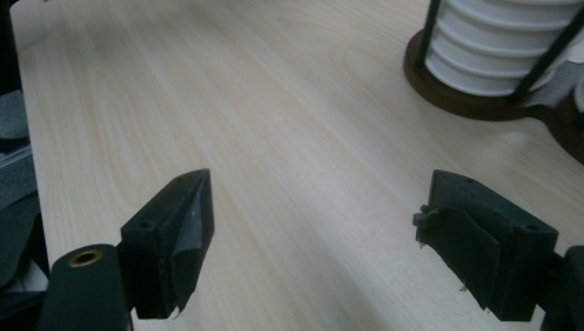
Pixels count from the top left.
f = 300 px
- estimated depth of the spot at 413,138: 198 millimetres
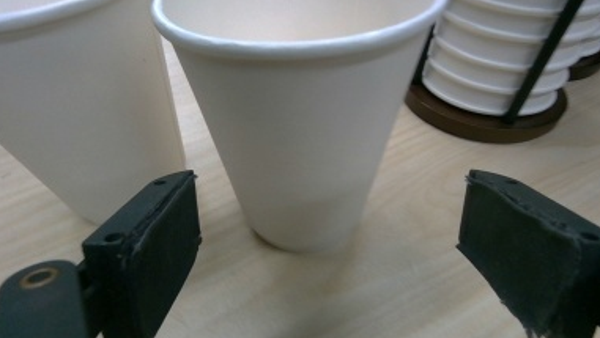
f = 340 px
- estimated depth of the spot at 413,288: 144 millimetres
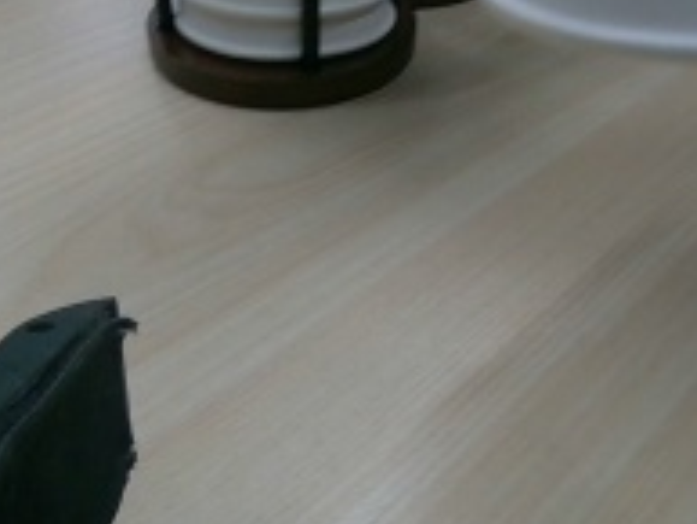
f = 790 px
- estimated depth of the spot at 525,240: 227 millimetres
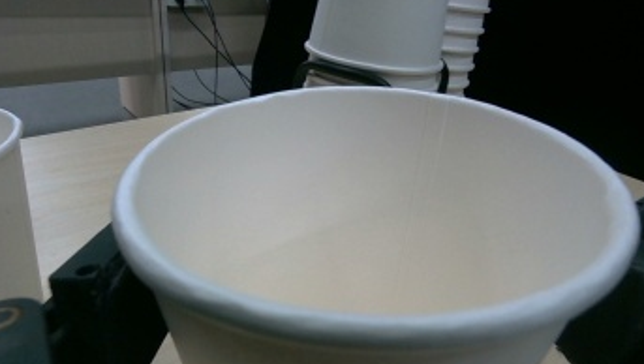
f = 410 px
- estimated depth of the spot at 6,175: 158 millimetres
